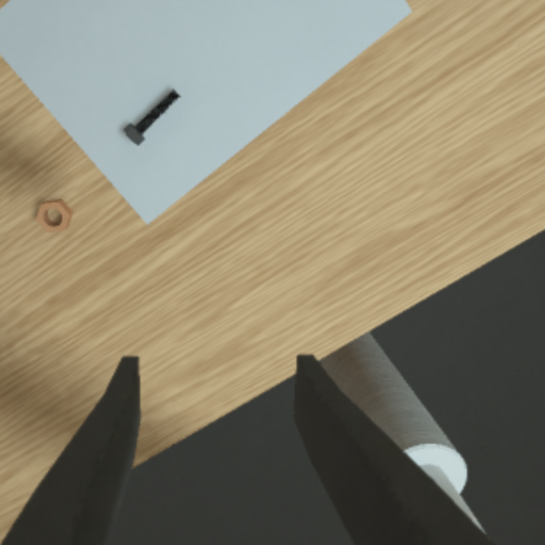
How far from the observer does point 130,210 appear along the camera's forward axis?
1.406 ft

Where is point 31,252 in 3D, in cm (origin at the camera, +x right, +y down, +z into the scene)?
(-22.0, -1.7, 42.7)

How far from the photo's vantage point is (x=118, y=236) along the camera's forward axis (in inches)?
17.11

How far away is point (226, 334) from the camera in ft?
1.581

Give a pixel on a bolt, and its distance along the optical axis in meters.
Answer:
(151, 116), 0.393 meters

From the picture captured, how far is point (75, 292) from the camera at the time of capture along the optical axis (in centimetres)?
44.5

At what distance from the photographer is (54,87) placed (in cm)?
38.4

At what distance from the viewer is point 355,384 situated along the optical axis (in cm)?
66.1

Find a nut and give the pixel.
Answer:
(48,222)

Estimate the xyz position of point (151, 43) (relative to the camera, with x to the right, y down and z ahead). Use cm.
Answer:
(-9.8, -18.3, 38.6)

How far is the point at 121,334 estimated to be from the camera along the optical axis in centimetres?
46.6

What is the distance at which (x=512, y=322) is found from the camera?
1355 millimetres
